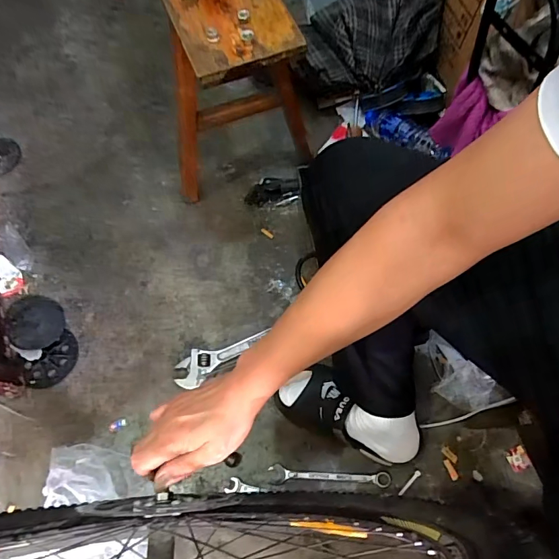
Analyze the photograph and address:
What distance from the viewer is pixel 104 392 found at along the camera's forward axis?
0.790m

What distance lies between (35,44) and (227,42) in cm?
81.4

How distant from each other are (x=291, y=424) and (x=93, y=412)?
366mm

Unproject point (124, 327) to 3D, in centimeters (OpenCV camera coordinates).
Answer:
(-30.4, 9.9, 84.8)

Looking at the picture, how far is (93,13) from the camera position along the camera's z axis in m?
1.136

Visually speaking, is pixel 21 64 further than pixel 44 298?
Yes

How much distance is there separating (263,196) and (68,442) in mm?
617

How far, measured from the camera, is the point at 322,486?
69.5 cm

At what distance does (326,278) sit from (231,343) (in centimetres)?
47.9

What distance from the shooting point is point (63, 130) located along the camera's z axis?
3.431ft

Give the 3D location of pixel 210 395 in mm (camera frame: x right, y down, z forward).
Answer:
(-68, 118, 419)

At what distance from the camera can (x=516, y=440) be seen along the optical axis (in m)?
0.711

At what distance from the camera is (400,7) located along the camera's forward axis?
1.012 metres

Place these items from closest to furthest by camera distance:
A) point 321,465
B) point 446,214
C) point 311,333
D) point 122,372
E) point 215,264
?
1. point 446,214
2. point 311,333
3. point 321,465
4. point 122,372
5. point 215,264

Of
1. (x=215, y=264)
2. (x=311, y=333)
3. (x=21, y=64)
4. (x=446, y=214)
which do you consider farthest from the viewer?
(x=21, y=64)

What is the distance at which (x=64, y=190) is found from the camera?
0.977m

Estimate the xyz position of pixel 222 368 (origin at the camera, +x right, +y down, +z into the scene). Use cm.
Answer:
(-10.5, 17.2, 79.1)

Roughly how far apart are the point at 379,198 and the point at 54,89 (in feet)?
3.151

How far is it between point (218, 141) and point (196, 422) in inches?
29.92

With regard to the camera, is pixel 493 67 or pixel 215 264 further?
pixel 215 264

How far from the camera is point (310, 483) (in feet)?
2.291

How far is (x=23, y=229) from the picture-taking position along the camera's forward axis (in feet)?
3.098
